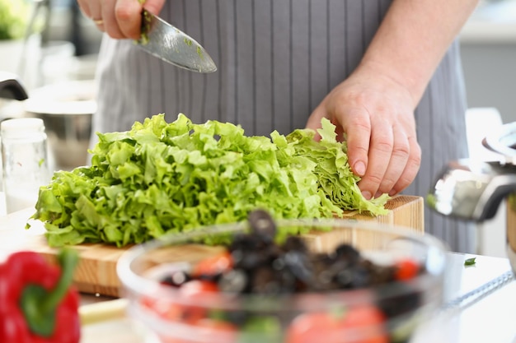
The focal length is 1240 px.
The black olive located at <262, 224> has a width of 1.6 centimeters.
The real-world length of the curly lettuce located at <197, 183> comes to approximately 31.4 centimeters.
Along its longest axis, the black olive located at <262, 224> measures 2.4 centimeters.
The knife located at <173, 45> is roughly 3.5 centimeters across.
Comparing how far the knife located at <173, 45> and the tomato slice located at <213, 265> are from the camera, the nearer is the tomato slice.
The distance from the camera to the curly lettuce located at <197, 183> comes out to 110.6 centimeters.
